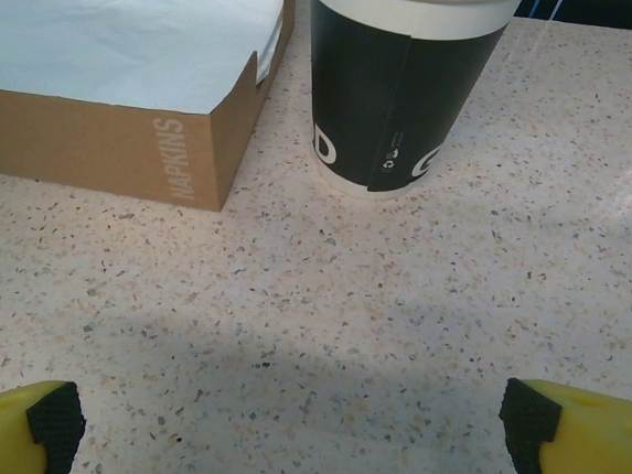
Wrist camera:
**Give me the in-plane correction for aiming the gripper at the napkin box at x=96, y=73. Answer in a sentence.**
Pointing the fingers straight at the napkin box at x=96, y=73 calls for a shift of 9.4 cm to the left and 5.4 cm up.

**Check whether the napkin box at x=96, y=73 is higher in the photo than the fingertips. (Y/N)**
Y.

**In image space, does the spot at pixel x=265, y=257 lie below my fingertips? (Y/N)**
N.

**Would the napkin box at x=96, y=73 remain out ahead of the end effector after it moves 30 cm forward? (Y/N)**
N

